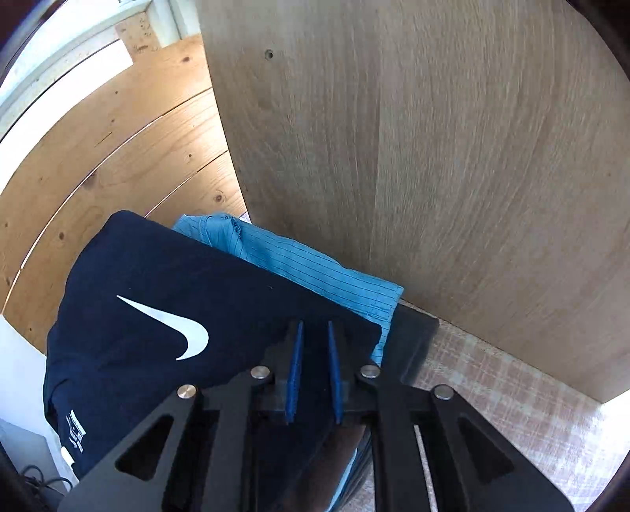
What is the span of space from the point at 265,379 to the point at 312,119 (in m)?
0.175

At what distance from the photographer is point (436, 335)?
0.207m

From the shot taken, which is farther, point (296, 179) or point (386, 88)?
point (296, 179)

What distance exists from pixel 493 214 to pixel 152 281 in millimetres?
233

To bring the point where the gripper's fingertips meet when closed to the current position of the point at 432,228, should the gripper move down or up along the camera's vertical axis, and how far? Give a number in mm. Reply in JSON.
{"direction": "up", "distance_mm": 62}

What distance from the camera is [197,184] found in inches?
11.54

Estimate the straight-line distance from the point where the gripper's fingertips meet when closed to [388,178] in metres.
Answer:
0.115

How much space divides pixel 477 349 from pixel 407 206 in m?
0.158

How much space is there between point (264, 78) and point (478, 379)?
1.080 feet

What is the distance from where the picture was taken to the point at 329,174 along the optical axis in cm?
19.6

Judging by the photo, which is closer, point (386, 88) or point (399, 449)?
point (399, 449)

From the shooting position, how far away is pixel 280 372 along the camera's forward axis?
75mm

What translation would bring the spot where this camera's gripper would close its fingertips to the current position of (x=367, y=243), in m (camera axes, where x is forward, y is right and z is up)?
(0.096, 0.048, 0.055)

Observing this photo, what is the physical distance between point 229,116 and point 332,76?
0.135m

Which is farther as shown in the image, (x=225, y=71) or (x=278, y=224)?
(x=278, y=224)

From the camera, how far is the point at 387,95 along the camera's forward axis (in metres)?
0.118

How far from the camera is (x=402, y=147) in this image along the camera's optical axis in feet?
0.457

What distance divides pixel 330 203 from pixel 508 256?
0.523ft

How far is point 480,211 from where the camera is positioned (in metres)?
0.131

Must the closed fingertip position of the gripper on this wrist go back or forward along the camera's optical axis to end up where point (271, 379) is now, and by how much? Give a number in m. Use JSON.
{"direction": "back", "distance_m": 0.058}

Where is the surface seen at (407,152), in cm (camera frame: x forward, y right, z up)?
(13.9, 6.0, 7.2)

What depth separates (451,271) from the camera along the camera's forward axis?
0.179 metres

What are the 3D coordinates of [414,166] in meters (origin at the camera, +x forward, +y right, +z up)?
(0.143, 0.066, 0.063)

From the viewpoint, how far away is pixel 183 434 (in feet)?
0.149

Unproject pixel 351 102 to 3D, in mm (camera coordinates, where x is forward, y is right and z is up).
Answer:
(136, 24, 106)

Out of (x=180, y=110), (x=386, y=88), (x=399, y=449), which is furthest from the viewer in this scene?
(x=180, y=110)

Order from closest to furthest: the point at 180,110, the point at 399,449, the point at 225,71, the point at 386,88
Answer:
the point at 399,449, the point at 386,88, the point at 225,71, the point at 180,110
